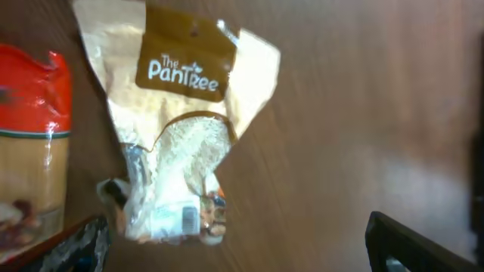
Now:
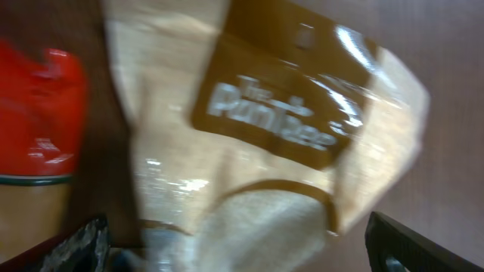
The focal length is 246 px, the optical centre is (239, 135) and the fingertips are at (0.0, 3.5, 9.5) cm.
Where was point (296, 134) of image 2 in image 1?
[198, 83]
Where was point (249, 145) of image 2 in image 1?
[174, 94]
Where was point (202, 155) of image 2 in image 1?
[148, 103]
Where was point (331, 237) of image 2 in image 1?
[232, 141]
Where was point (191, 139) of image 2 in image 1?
[140, 95]
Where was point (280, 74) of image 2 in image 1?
[182, 51]
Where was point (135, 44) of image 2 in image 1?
[99, 44]
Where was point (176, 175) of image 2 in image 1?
[136, 117]
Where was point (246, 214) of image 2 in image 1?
[180, 133]
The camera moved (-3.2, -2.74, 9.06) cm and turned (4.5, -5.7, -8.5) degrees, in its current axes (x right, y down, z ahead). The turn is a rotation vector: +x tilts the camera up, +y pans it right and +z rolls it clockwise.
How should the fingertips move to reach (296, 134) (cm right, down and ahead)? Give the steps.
Match in image 1: (198, 83)
Lens distortion: small
Corrected for the turn = (198, 83) rotated by (-4.5, 5.7, 8.5) degrees = (230, 100)
Disparity in x = 230 - 296 = -66 px
Pixels from centre = 230 - 239 = -9 px
Depth = (focal length * move right - pixels from centre * move ahead) / disparity = (246 * (-3.2) - (-9) * 9.06) / (-66) = (-787.2 - (-81.54)) / (-66) = -705.66 / (-66) = 10.7 cm
Right of the camera = (x - centre x) * depth / focal length = (296 - 239) * 10.7 / 246 = 2.5 cm
Down from the camera = (y - centre y) * depth / focal length = (134 - 135) * 10.7 / 246 = 0.0 cm
From the fingertips = (right, down, depth) - fingertips = (2.5, 0.0, 10.7) - (0.0, 3.5, 9.5) = (2.5, -3.5, 1.2) cm
Between the fingers? no
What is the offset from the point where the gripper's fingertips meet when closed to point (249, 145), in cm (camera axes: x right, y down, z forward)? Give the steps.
Match in image 1: (174, 94)
Lens distortion: small
Corrected for the turn = (174, 94) rotated by (-4.5, 5.7, 8.5) degrees = (205, 107)
Disparity in x = 205 - 249 = -44 px
Pixels from centre = 205 - 239 = -34 px
Depth = (focal length * move right - pixels from centre * move ahead) / disparity = (246 * (-3.2) - (-34) * 9.06) / (-44) = (-787.2 - (-308.04)) / (-44) = -479.16 / (-44) = 10.9 cm
Right of the camera = (x - centre x) * depth / focal length = (249 - 239) * 10.9 / 246 = 0.4 cm
Down from the camera = (y - centre y) * depth / focal length = (145 - 135) * 10.9 / 246 = 0.4 cm
From the fingertips = (right, down, depth) - fingertips = (0.4, 0.4, 10.9) - (0.0, 3.5, 9.5) = (0.4, -3.1, 1.4) cm
Between the fingers? no
